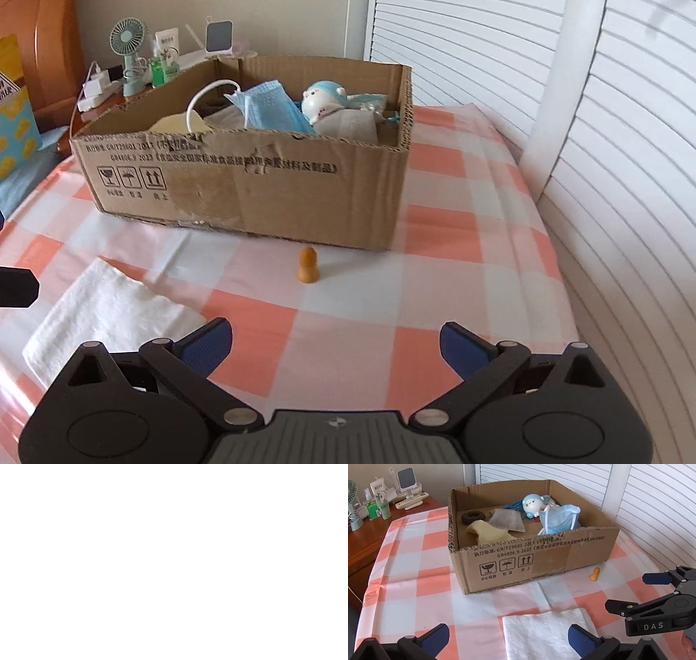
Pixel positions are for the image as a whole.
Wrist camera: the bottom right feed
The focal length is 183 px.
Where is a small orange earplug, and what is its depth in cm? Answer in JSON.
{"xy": [594, 574], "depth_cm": 26.3}
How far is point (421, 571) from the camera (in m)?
0.28
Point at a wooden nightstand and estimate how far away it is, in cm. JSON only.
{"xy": [363, 545], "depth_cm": 43.3}
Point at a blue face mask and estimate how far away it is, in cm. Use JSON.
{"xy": [560, 519], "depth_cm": 24.1}
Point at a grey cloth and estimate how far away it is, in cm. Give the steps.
Position in the image: (507, 520)
Endpoints: (490, 517), (522, 521)
Size in the image = √((522 − 490)² + (521 − 517)²) = 32 px
Real size ≈ 6.0 cm
Depth = focal length × real size / size in the image = 183 × 6.0 / 32 = 34.3 cm
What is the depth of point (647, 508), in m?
0.33
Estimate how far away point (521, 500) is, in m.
0.41
